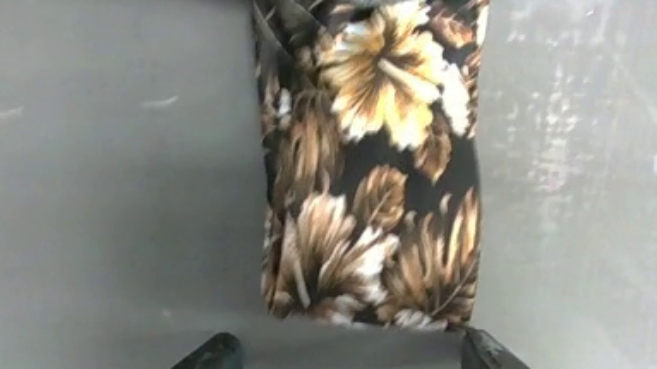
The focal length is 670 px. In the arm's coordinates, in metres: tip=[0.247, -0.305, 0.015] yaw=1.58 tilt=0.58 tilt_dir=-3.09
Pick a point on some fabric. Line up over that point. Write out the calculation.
Fabric: at (367, 90)
Going straight down, the gripper lands at: (349, 345)
Error right in the picture ~ 0.005 m
Error up in the picture ~ 0.056 m
Picture right, in the arm's axes = (cos(yaw), sin(yaw)) = (cos(1.58), sin(1.58)) = (-0.009, 1.000)
Picture up, in the arm's axes = (-sin(yaw), cos(yaw)) = (-1.000, -0.009)
Move = error right * picture right + error up * picture up = 0.005 * (-0.009, 1.000) + 0.056 * (-1.000, -0.009) = (-0.056, 0.004) m
New position = tip + move = (0.247, -0.305) + (-0.056, 0.004) = (0.191, -0.301) m
Length of the move = sqrt((-0.056)**2 + 0.004**2) = 0.056 m
Lined up already (within 0.02 m)? 0.056 >= 0.02, so no
